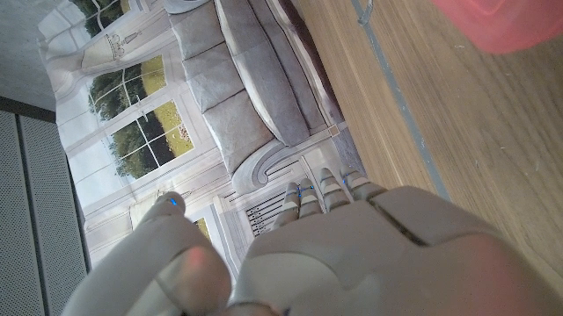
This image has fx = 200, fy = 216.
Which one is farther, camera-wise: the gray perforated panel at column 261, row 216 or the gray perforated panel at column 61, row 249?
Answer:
the gray perforated panel at column 61, row 249
